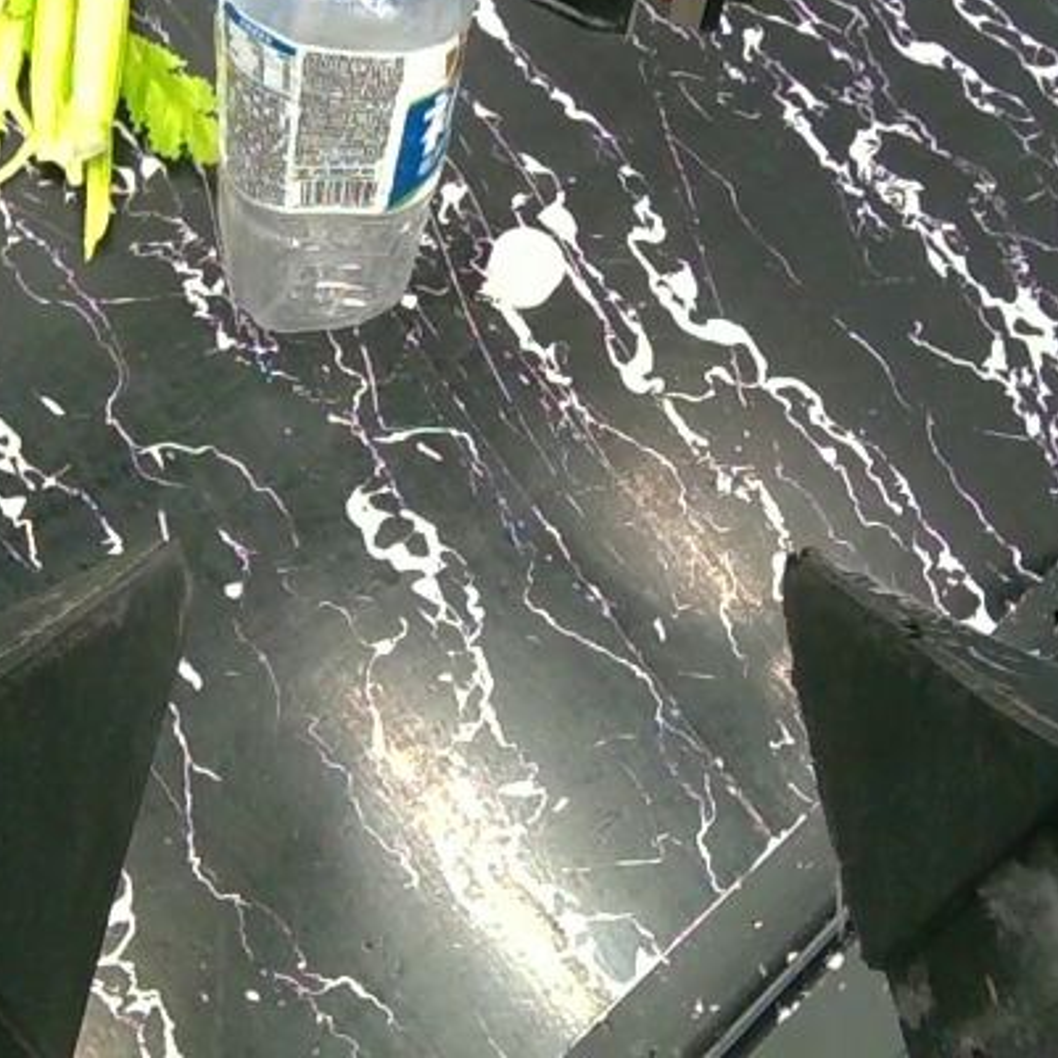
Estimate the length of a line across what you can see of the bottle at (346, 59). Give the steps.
Real span ~ 6.2 cm
Edges: (218, 64), (460, 56)
Span in the image = sqrt((460 - 218)**2 + (64 - 56)**2) = 242 px
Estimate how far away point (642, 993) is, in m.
0.362
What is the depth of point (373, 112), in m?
0.265
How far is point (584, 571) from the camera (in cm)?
40.7
